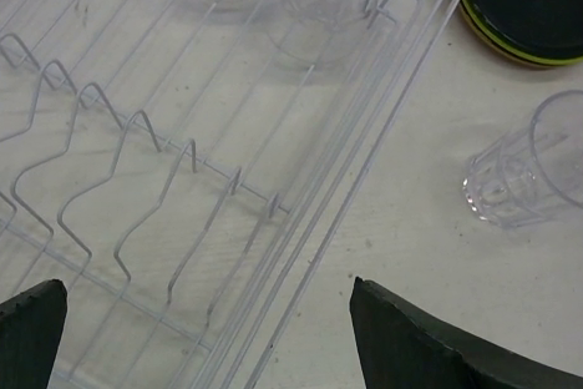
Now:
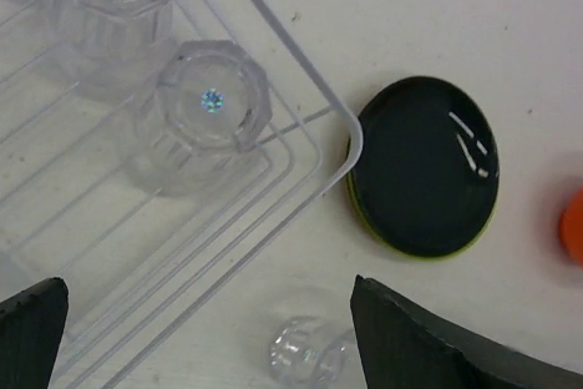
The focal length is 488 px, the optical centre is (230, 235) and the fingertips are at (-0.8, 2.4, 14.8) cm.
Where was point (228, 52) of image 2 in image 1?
out of view
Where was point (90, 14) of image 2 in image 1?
out of view
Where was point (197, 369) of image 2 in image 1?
[402, 227]
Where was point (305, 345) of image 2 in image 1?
[493, 179]
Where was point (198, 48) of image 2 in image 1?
out of view
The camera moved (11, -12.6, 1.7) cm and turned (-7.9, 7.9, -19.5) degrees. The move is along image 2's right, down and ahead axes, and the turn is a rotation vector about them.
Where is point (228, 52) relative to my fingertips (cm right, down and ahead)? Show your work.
Match in image 1: out of view, so can't triangulate
Estimated depth ≈ 26.4 cm
Right of the camera = (x - centre x) × depth / focal length = (228 - 230) × 26.4 / 488 = -0.1 cm
Down from the camera = (y - centre y) × depth / focal length = (52 - 235) × 26.4 / 488 = -9.9 cm
From the fingertips = (right, down, depth) - fingertips = (-0.1, -9.9, 26.4) - (-0.8, 2.4, 14.8) = (0.7, -12.3, 11.6) cm
Between the fingers? no
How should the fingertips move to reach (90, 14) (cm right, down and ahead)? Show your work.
Match in image 1: out of view, so can't triangulate
Estimated depth ≈ 25.0 cm
Right of the camera ≈ -7.3 cm
Down from the camera ≈ -11.5 cm
From the fingertips = (right, down, depth) - fingertips = (-7.3, -11.5, 25.0) - (-0.8, 2.4, 14.8) = (-6.5, -13.9, 10.2) cm
Between the fingers? no
